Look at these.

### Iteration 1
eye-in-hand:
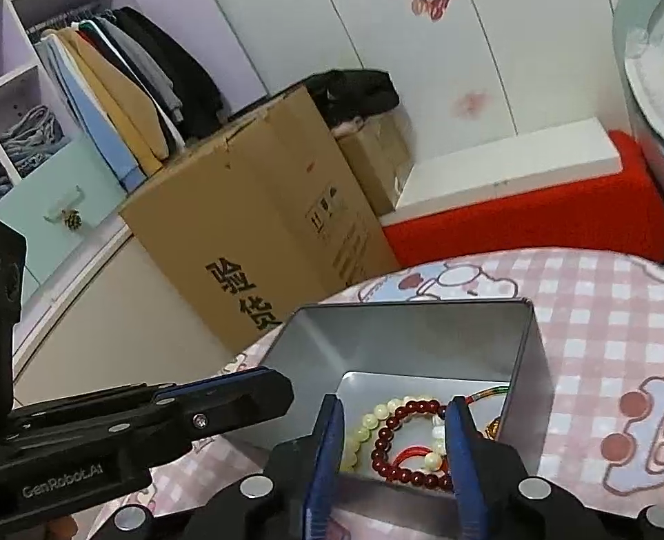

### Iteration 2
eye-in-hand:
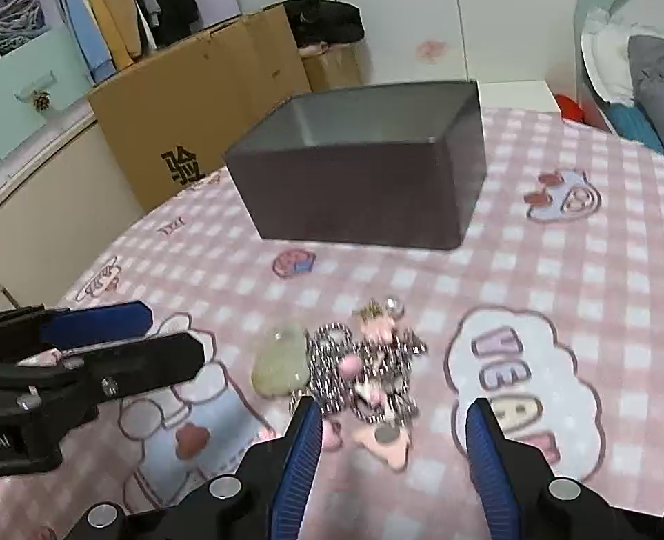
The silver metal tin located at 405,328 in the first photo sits 8.7 in from the camera.
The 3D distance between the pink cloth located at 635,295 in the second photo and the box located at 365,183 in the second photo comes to 5.8 in.
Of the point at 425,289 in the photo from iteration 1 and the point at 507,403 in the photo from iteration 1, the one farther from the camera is the point at 425,289 in the photo from iteration 1.
